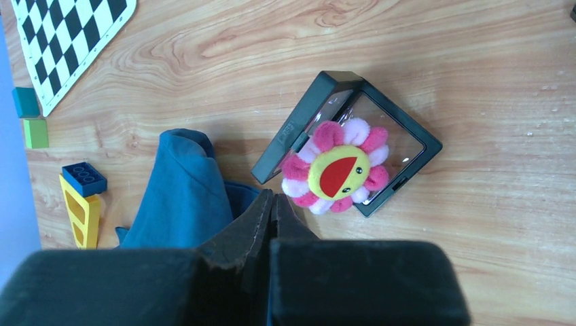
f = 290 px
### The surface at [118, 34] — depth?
0.36 m

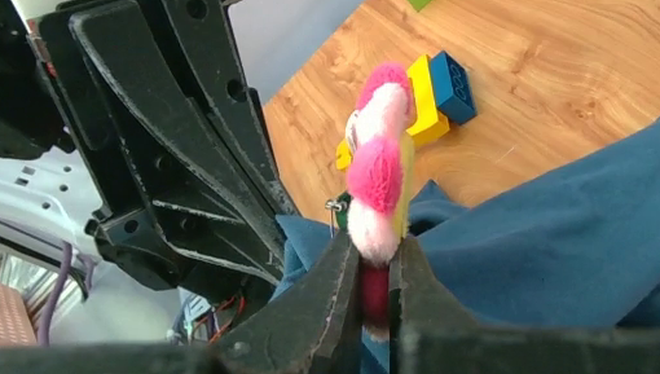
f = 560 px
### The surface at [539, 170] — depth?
0.39 m

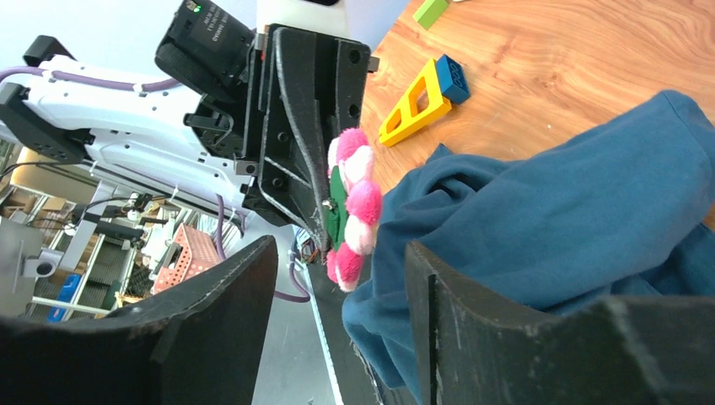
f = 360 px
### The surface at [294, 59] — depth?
0.20 m

